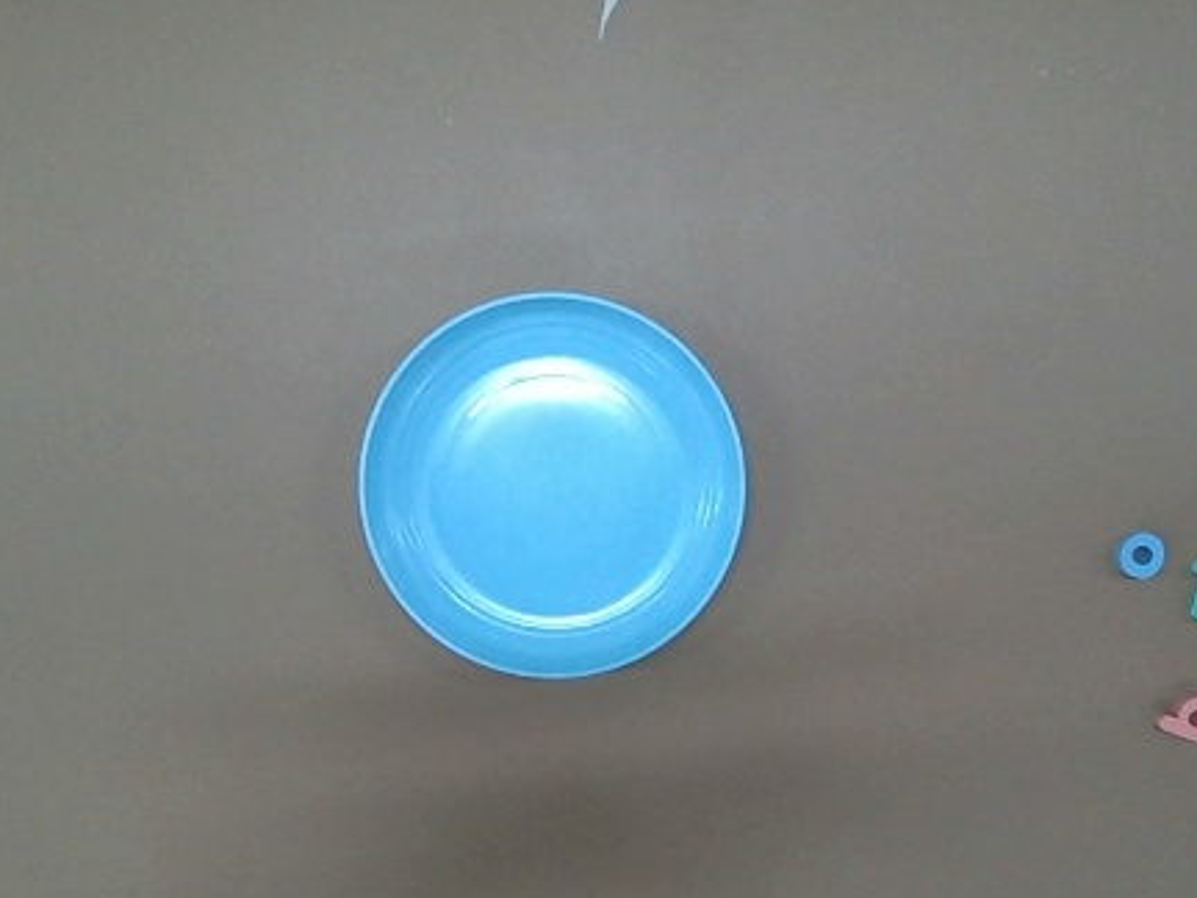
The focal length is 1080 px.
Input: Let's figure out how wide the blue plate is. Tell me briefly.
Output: Something like 196 millimetres.
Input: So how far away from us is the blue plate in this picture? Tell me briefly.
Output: 569 millimetres.
